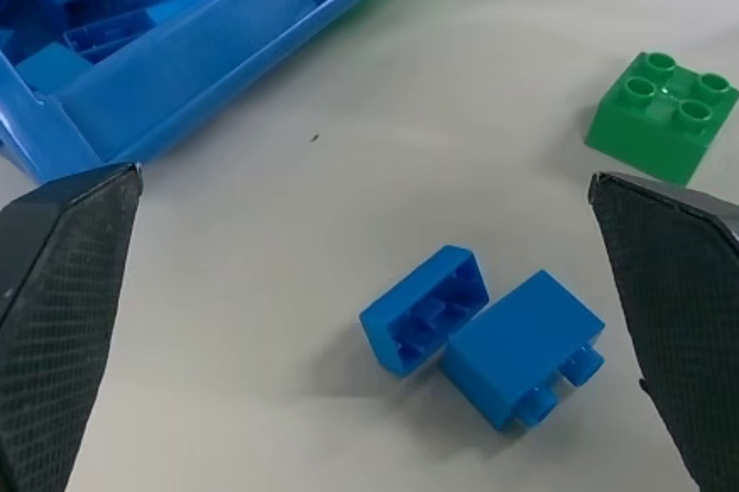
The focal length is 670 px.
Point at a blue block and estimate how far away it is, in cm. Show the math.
Pixel: (435, 300)
Edges: (374, 352), (478, 269)
Apparent size = sqrt((478 - 374)^2 + (352 - 269)^2) = 133 px
Real size ≈ 3.2 cm
Distance from the camera = focal length * real size / apparent size = 670 * 3.2 / 133 = 16.1 cm
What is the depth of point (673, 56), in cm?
24.1
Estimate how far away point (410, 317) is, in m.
0.157
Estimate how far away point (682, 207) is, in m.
0.081
